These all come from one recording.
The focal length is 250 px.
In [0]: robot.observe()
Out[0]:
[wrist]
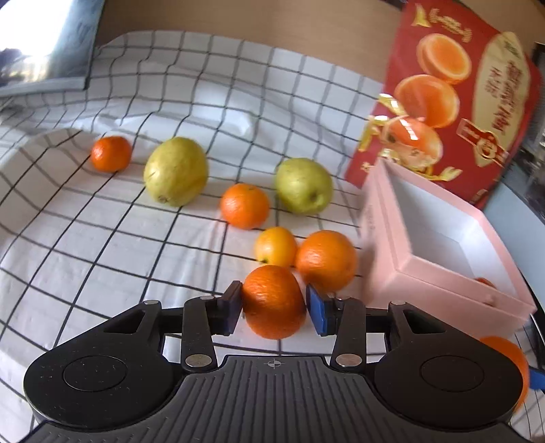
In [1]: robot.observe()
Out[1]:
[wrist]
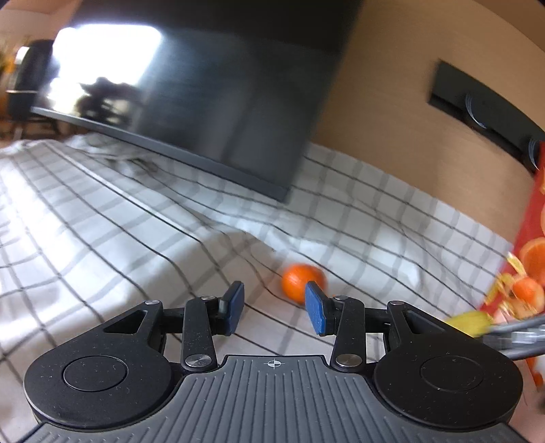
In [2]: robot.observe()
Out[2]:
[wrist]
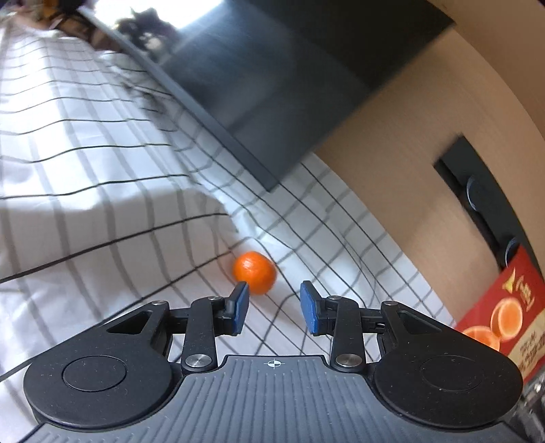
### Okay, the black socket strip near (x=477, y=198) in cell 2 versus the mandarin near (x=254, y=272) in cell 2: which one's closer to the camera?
The mandarin.

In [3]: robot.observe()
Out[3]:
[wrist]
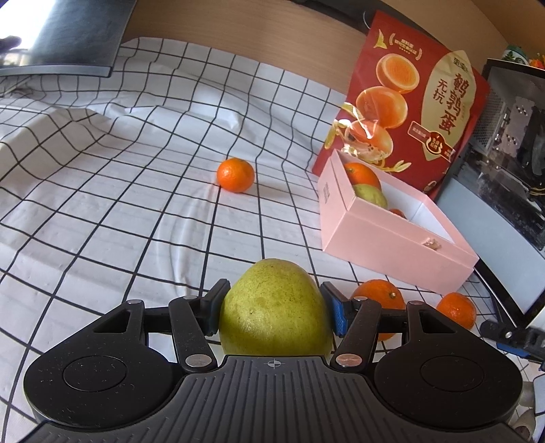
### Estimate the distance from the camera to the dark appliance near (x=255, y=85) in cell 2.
~10.9 inches.

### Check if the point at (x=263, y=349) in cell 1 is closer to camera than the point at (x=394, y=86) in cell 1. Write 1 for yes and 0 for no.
1

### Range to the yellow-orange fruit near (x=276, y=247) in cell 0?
~7.2 inches.

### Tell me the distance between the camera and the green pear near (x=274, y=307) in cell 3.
~3.9 inches.

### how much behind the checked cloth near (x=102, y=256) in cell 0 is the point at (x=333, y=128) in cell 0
~8.3 inches.

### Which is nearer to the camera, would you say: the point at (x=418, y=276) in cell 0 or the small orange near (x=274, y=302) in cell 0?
The small orange near (x=274, y=302) in cell 0.

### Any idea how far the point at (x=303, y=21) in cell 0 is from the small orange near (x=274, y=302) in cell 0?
~14.5 inches.

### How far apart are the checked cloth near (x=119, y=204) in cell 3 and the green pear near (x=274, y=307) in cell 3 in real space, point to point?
~7.0 inches.

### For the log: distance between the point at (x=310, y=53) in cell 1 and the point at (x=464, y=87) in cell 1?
~10.4 inches.

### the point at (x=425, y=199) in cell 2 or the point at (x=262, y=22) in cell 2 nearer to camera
The point at (x=262, y=22) in cell 2.

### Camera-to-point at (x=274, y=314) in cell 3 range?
~3.8 inches.

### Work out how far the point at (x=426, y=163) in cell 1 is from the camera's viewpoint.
~13.5 inches.

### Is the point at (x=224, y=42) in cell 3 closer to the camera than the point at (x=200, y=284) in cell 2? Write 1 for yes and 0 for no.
0

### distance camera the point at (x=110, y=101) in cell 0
~11.1 inches.

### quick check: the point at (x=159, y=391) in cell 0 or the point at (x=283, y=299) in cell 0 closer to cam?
The point at (x=159, y=391) in cell 0.

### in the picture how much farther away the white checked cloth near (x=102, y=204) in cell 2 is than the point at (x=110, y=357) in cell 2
~3.7 inches.

